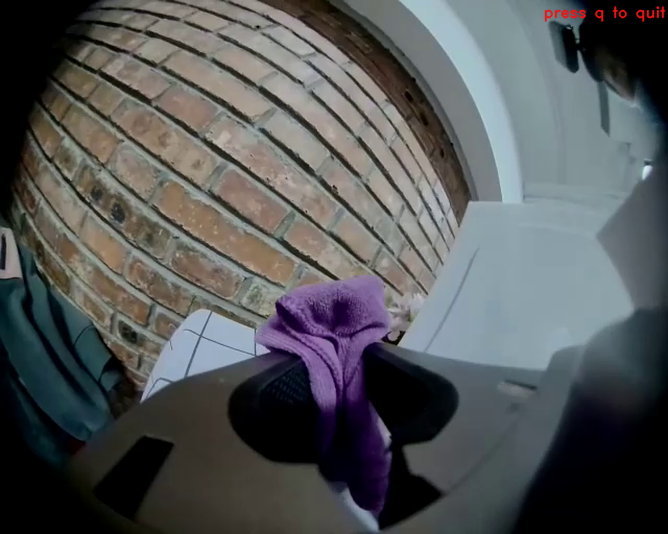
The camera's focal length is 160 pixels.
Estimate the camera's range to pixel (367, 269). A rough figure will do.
323 mm
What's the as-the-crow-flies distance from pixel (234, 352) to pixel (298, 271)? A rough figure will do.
149 mm
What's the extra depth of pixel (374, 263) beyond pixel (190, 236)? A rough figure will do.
164 mm
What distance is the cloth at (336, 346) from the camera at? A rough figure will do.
85 mm
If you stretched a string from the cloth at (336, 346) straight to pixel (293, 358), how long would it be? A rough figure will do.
26 mm
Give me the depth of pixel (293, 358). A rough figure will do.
74 mm
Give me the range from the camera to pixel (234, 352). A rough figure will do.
151 mm
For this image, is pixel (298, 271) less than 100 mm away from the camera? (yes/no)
no
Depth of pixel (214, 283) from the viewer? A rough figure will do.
194 mm
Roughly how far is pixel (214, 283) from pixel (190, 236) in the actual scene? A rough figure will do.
74 mm
